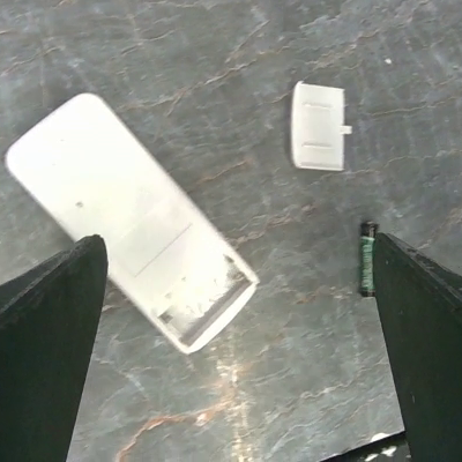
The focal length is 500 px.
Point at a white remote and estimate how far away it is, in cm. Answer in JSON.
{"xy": [128, 220], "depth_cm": 23.6}
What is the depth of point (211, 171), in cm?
26.9
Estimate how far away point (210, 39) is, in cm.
27.4
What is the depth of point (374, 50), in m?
0.31
